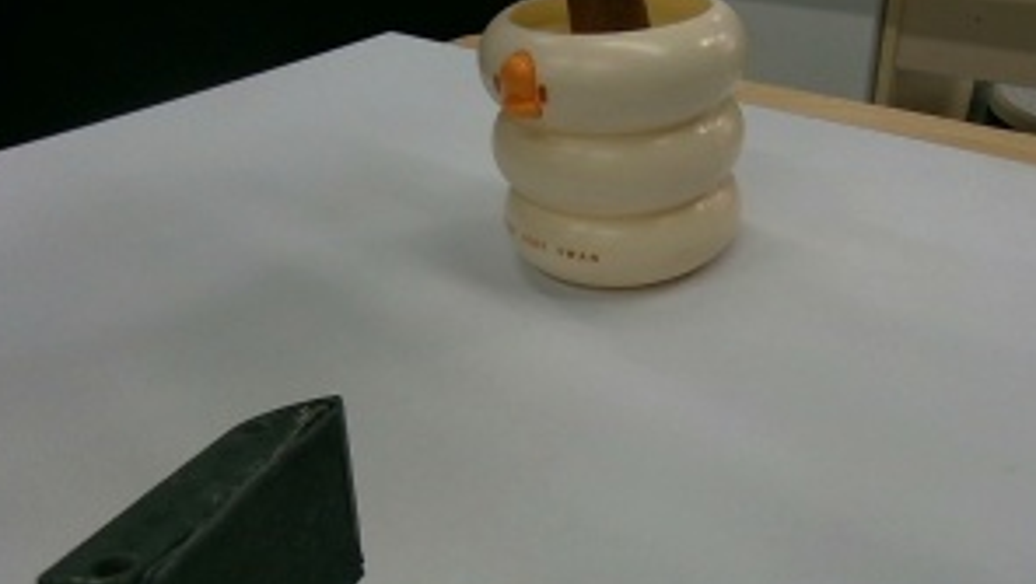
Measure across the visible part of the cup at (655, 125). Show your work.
Actual size ≈ 9.7 cm
Endpoints: (495, 125), (743, 125)
Size in pixels = 743 − 495 = 248 px
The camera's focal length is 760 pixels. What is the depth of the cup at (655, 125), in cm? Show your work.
Distance from the camera = focal length × actual size / size in pixels = 760 × 9.7 / 248 = 29.7 cm
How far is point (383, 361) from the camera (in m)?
0.286
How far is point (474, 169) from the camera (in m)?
0.421
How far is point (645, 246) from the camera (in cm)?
29.9
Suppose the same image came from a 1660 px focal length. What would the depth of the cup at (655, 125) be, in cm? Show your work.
Distance from the camera = focal length × actual size / size in pixels = 1660 × 9.7 / 248 = 64.9 cm
